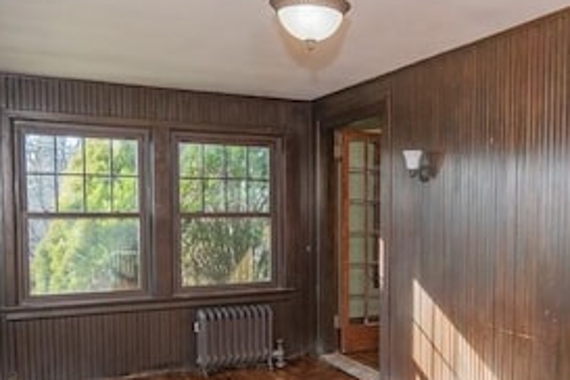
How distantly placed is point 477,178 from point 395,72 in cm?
139

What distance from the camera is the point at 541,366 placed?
3733 millimetres

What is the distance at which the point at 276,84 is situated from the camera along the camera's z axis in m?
6.19

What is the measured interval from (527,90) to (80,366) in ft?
14.6

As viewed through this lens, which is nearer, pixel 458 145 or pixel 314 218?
pixel 458 145

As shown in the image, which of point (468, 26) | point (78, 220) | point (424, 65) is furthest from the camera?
point (78, 220)

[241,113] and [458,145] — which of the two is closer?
[458,145]

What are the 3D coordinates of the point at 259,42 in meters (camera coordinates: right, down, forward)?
(-0.14, -0.96, 4.71)

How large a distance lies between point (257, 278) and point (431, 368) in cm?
245

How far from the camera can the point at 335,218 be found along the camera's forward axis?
700 cm

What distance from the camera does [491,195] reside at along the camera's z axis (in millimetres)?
4221

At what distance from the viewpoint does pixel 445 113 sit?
15.6 feet

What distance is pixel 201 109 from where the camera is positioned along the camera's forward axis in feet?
21.8

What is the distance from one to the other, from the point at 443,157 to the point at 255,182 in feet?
8.39

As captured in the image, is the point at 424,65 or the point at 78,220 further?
the point at 78,220

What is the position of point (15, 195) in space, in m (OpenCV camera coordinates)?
(-2.15, 0.07, 6.09)

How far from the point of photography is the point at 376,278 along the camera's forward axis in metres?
7.07

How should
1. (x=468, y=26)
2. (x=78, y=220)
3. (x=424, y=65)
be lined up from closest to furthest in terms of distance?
(x=468, y=26) → (x=424, y=65) → (x=78, y=220)

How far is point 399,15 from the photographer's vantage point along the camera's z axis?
12.8ft

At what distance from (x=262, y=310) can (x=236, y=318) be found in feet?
0.86

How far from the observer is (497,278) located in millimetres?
4141

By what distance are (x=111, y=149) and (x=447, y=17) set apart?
354 centimetres

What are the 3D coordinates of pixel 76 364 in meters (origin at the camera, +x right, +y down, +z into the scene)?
(-1.76, 1.52, 6.17)
